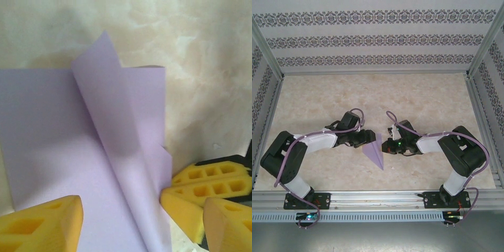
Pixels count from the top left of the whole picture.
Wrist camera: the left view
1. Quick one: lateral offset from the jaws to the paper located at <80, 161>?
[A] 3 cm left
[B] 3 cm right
A
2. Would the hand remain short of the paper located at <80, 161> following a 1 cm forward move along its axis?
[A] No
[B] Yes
B
